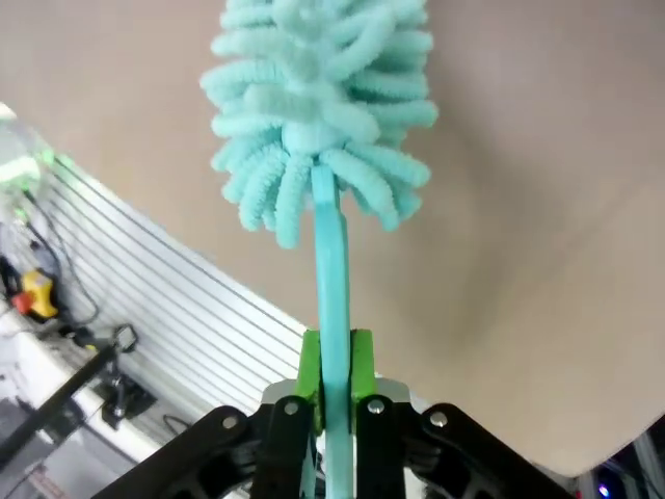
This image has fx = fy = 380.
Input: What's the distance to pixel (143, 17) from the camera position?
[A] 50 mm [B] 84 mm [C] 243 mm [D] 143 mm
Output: C
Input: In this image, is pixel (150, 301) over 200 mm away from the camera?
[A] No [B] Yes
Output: B
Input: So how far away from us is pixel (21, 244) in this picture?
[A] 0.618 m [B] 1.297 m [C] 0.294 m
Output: A
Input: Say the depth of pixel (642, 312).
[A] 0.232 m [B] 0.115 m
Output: A
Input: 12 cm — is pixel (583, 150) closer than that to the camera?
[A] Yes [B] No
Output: B
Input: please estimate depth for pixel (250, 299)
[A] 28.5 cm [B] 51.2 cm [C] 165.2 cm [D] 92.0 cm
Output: B
